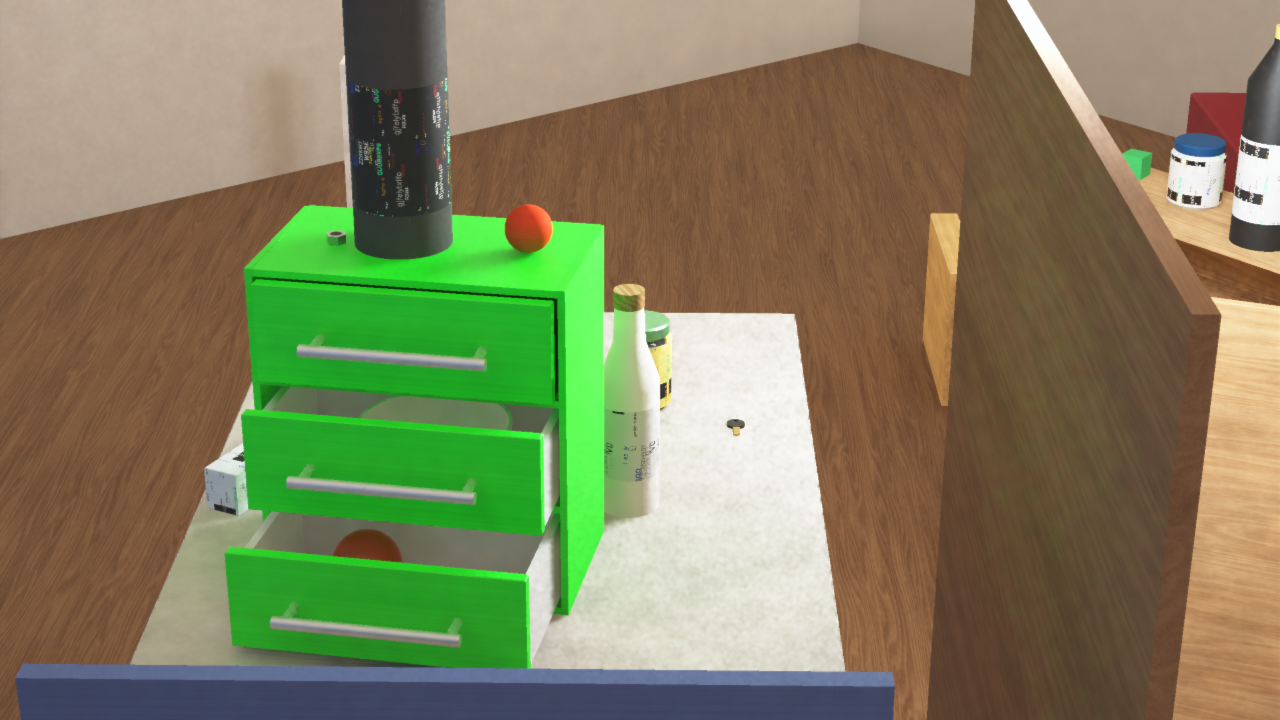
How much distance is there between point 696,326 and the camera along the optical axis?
2572mm

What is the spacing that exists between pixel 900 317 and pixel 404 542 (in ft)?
9.134

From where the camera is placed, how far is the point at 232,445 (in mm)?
2269

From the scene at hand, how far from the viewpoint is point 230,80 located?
5350 mm

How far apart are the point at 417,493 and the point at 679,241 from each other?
10.858ft

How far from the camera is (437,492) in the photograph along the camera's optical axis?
71.51 inches

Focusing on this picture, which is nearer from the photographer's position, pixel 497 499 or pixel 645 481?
pixel 497 499

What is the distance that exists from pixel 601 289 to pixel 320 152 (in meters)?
3.717

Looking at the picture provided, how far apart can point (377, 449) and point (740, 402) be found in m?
0.625

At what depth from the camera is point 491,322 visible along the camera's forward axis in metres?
1.833

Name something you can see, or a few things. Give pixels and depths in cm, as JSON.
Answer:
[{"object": "ball", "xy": [528, 228], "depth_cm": 188.1}]

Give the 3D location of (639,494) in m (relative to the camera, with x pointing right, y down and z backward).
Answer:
(0.000, 0.133, -2.115)

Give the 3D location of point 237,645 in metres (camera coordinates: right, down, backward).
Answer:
(-0.353, 0.250, -1.882)

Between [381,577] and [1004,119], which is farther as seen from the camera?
[1004,119]

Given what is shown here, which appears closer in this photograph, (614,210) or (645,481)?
(645,481)

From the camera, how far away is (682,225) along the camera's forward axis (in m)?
5.194

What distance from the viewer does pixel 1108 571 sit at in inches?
67.29

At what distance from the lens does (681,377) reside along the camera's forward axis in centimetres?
243.5
